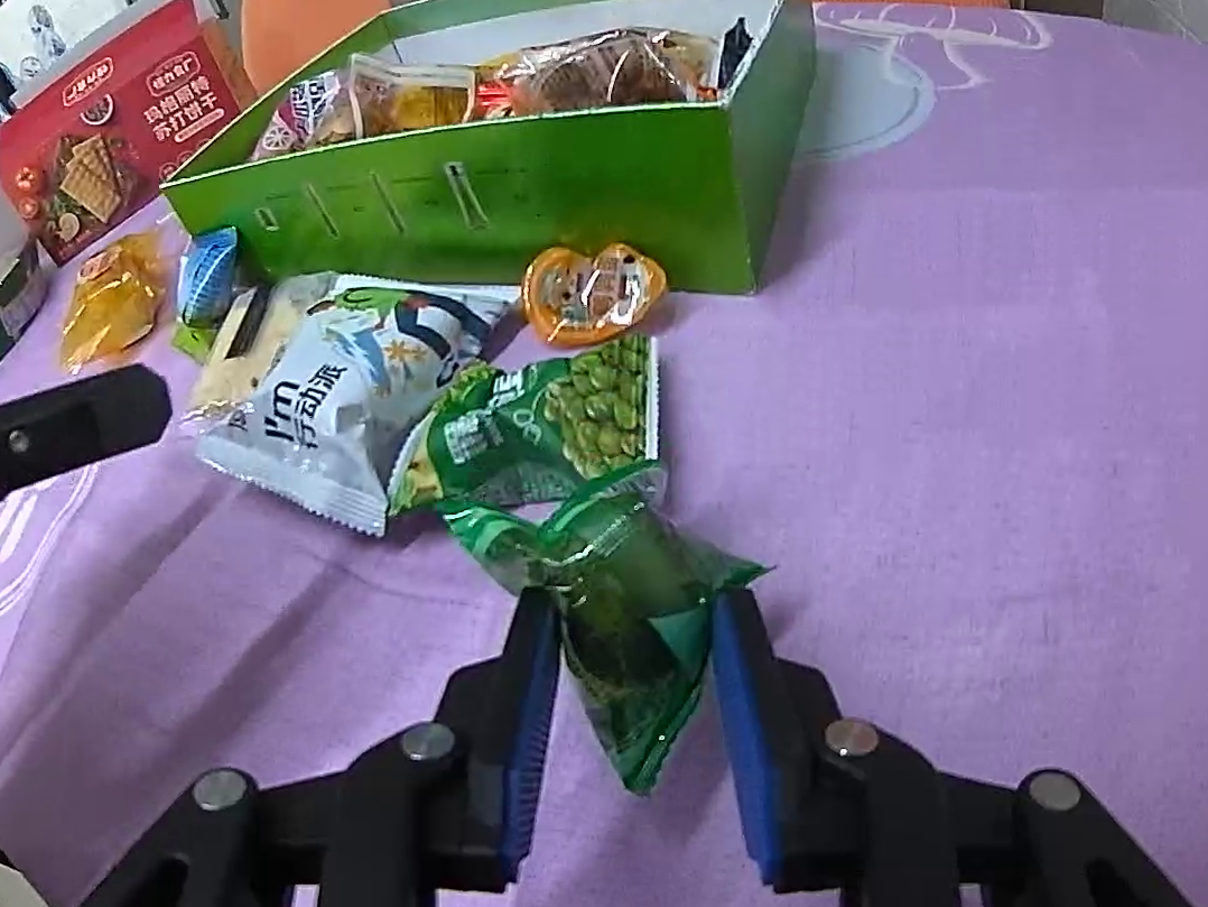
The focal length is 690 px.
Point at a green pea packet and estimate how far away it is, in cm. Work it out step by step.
Position in the image: (527, 435)
Edges: (398, 458), (657, 403)
Span in the image = sqrt((657 - 398)^2 + (458 - 403)^2) = 265 px
Real span ≈ 7.0 cm
Depth = focal length * real span / span in the image = 690 * 7.0 / 265 = 18.2 cm
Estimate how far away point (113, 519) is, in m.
0.219
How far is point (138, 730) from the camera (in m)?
0.158
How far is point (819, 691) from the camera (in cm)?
8.8
